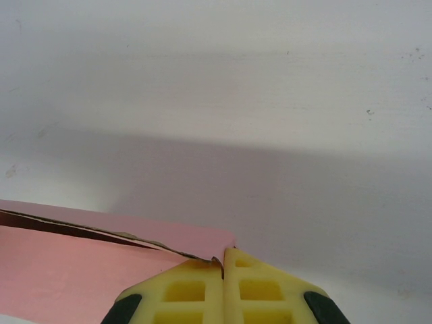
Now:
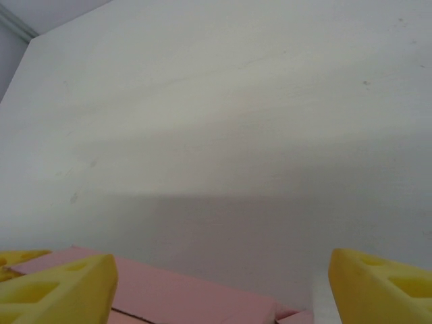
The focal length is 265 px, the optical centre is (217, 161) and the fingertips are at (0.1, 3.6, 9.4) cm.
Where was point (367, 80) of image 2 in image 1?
[371, 109]
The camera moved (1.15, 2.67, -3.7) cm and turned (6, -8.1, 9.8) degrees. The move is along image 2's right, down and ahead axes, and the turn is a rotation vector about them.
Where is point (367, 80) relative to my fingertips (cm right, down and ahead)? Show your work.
Same point in image 1: (371, 109)
Lens distortion: small
Corrected for the turn = (371, 109) rotated by (-6, 8.1, -9.8) degrees = (412, 103)
Parallax in x = 412 − 367 = 45 px
Pixels from centre = 412 − 217 = 195 px
Depth = (focal length × move right − pixels from centre × move ahead) ÷ parallax = (265 × 1.15 − 195 × (-3.7)) ÷ 45 = (304.75 − (-721.5)) ÷ 45 = 1026.25 ÷ 45 = 22.8 cm
Right of the camera ≈ 13.1 cm
Down from the camera ≈ -7.1 cm
From the fingertips = (right, down, depth) − fingertips = (13.1, -7.1, 22.8) − (0.1, 3.6, 9.4) = (13.0, -10.7, 13.4) cm
Between the fingers? no
